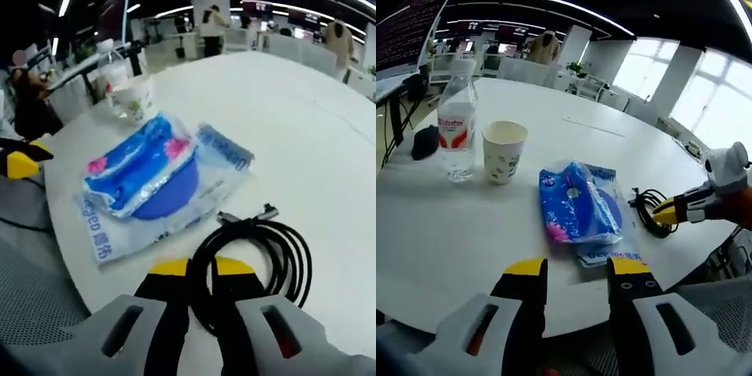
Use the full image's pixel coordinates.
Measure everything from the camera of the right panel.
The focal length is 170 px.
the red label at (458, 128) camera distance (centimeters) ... 16.0
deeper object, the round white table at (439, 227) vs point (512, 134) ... point (512, 134)
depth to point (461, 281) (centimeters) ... 13.0
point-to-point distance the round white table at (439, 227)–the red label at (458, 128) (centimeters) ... 12.4
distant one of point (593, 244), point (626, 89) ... point (626, 89)
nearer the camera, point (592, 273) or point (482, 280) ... point (482, 280)
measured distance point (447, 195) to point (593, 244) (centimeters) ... 21.5
